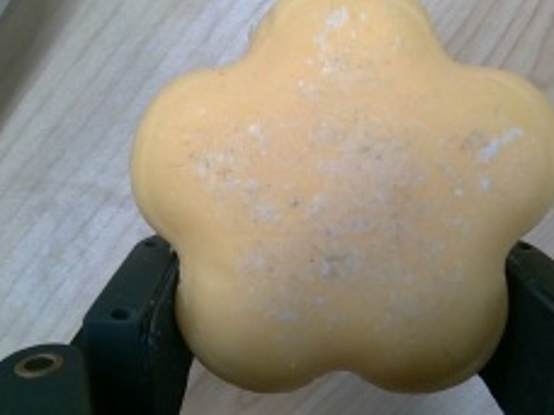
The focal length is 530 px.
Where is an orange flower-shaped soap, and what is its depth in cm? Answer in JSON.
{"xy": [351, 163], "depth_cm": 7.1}
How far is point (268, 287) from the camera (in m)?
0.07
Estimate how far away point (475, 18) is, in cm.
12.6
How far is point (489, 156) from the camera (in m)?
0.07
